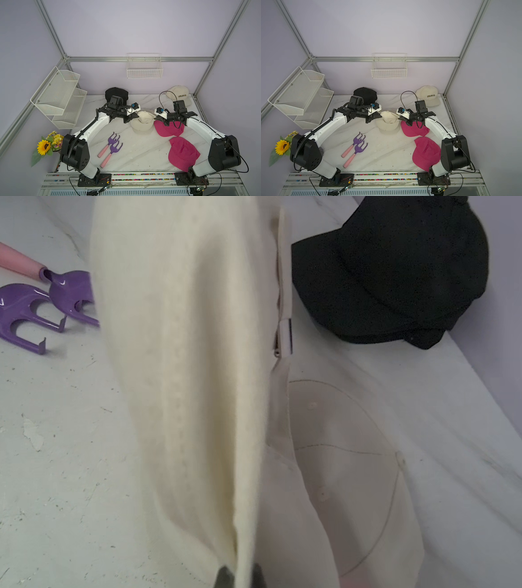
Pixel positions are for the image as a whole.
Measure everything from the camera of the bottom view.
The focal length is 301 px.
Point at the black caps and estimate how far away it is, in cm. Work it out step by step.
Pixel: (403, 255)
Opposite edges: (356, 209), (444, 331)
Span in the image = √((444 - 356)² + (331 - 209)²) = 150 px
Real span ≈ 18.6 cm
Depth = focal length · real span / span in the image = 301 · 18.6 / 150 = 37.3 cm
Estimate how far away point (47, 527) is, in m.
0.241
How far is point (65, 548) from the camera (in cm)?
23.7
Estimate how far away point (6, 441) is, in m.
0.267
